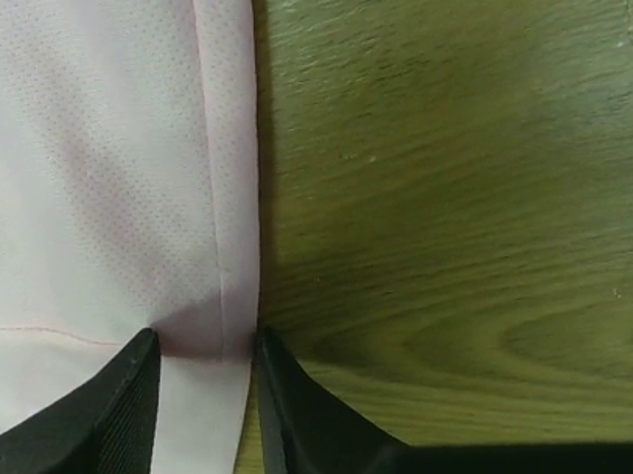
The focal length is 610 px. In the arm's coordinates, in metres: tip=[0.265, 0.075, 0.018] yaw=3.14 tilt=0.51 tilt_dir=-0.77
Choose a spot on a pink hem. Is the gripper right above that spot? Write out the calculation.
Pink hem: pixel (218, 260)
Going straight down, the gripper lands at: (213, 330)
Gap right in the image ~ 0.002 m
Gap up in the image ~ 0.020 m
Image right, in the arm's axes = (cos(yaw), sin(yaw)) = (cos(3.14), sin(3.14)) = (-1.000, 0.002)
Image up, in the arm's axes = (-sin(yaw), cos(yaw)) = (-0.002, -1.000)
Move = gap right * image right + gap up * image up = 0.002 * (-1.000, 0.002) + 0.020 * (-0.002, -1.000) = (-0.002, -0.020) m
Goal = tip + move = (0.265, 0.075) + (-0.002, -0.020) = (0.263, 0.055) m
Length of the move = sqrt((-0.002)**2 + (-0.020)**2) = 0.02010 m
Lined up (within 0.02 m)? 0.02010 >= 0.02, so no
